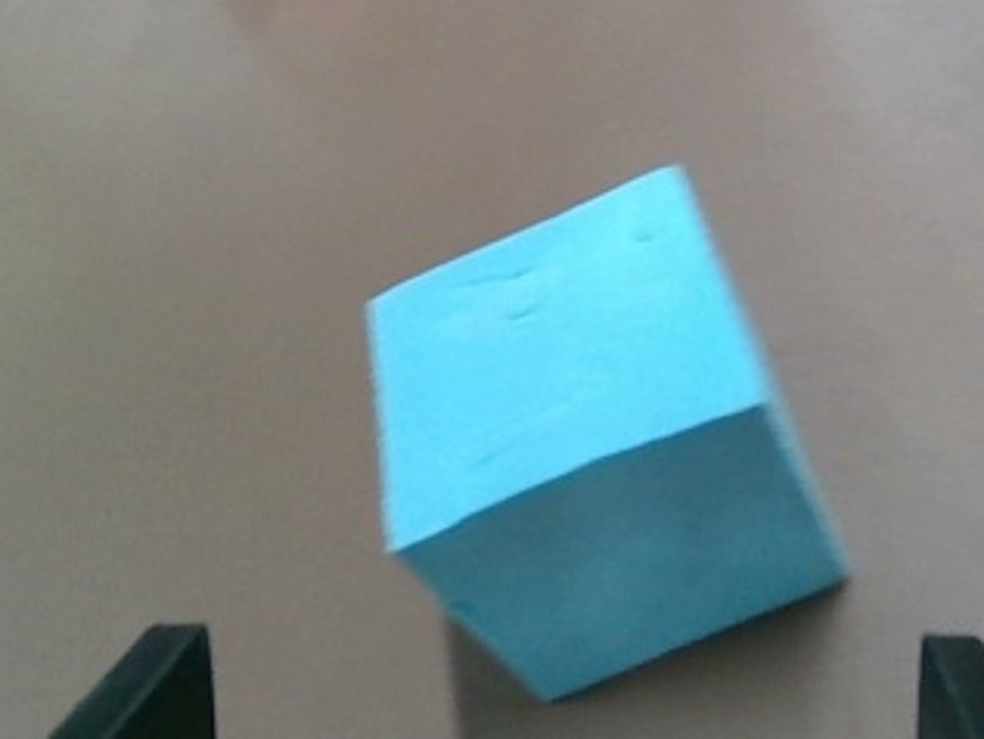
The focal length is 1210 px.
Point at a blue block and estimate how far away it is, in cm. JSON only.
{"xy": [603, 504], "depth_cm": 18.9}
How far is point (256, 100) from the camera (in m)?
0.40
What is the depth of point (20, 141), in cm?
43.4
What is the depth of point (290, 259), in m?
0.34
